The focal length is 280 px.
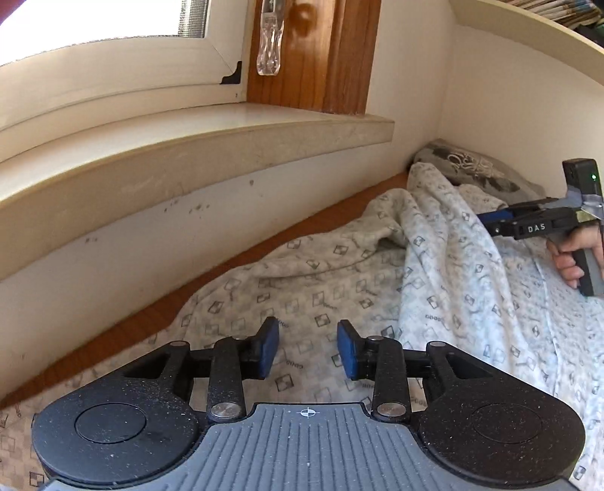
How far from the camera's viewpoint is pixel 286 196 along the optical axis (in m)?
0.268

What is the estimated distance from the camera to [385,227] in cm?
22.8

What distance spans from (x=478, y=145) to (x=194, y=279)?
803 mm

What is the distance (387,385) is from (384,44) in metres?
0.441

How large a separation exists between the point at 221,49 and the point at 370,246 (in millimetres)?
250

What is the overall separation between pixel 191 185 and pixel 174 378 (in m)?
0.105

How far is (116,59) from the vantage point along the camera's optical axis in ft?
0.490

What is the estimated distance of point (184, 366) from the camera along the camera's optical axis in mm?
77

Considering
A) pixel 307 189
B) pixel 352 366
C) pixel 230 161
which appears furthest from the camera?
pixel 307 189

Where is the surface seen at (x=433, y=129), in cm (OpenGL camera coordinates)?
(34.6, 34.1, -65.7)

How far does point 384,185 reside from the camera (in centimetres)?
43.8

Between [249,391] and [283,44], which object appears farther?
[283,44]

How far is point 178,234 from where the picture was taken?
0.604 ft

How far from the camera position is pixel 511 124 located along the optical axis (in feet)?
1.833

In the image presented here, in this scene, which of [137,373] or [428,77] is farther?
[428,77]

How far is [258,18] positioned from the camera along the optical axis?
196mm

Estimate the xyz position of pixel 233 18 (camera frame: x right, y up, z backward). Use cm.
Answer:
(-7.7, 24.3, -20.4)

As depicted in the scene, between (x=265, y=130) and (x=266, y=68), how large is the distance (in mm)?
117

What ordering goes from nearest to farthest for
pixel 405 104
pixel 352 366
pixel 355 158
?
pixel 352 366 < pixel 355 158 < pixel 405 104

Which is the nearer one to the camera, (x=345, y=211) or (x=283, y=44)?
(x=283, y=44)

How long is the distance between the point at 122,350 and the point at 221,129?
14.2cm

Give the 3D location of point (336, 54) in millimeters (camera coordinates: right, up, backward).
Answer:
(26, 181, -206)

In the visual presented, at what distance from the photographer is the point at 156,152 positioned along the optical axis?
0.374ft
